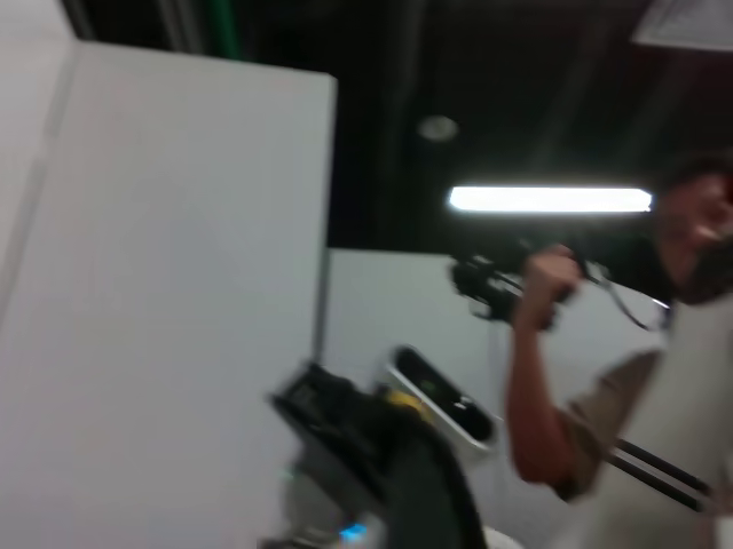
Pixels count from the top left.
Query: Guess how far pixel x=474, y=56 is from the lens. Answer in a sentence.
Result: Pixel x=474, y=56 has a depth from the camera of 3.67 m.
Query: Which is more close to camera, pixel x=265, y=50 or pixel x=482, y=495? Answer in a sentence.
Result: Of pixel x=265, y=50 and pixel x=482, y=495, the camera is closer to pixel x=482, y=495.
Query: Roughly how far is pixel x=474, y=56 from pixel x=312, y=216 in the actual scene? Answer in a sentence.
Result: As the crow flies, pixel x=474, y=56 to pixel x=312, y=216 is 2.95 m.
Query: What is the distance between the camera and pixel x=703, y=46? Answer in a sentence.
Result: From where the picture was taken, pixel x=703, y=46 is about 3.36 m away.
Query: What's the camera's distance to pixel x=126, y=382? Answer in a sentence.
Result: Pixel x=126, y=382 appears at a camera distance of 0.85 m.
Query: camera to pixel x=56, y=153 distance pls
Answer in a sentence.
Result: The distance from the camera to pixel x=56, y=153 is 0.96 m.
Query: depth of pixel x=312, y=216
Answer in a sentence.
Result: The depth at pixel x=312, y=216 is 1.00 m.
